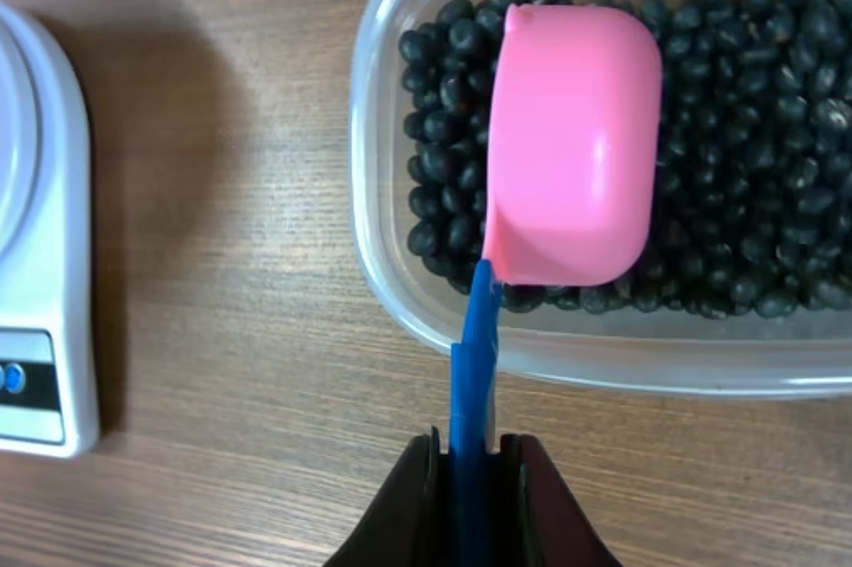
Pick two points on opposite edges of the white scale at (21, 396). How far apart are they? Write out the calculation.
Real size: about 20.3 cm
Edge pixels: (21, 14), (21, 450)
Size in the image = 450 - 14 = 436 px
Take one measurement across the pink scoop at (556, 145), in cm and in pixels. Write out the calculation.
Real size: about 3.8 cm
Edge pixels: (491, 141), (655, 152)
Size in the image = sqrt((655 - 491)^2 + (152 - 141)^2) = 164 px
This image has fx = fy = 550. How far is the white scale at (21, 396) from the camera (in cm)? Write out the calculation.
Distance from the camera = focal length * real size / size in the image = 550 * 20.3 / 436 = 25.6 cm
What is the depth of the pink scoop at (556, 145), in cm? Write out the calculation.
Distance from the camera = focal length * real size / size in the image = 550 * 3.8 / 164 = 12.7 cm
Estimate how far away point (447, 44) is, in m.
0.15
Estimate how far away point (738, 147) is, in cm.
16.2
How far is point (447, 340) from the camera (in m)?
0.14
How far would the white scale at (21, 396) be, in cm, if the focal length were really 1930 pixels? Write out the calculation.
Distance from the camera = focal length * real size / size in the image = 1930 * 20.3 / 436 = 89.9 cm
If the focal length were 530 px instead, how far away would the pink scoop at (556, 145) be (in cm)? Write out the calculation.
Distance from the camera = focal length * real size / size in the image = 530 * 3.8 / 164 = 12.3 cm
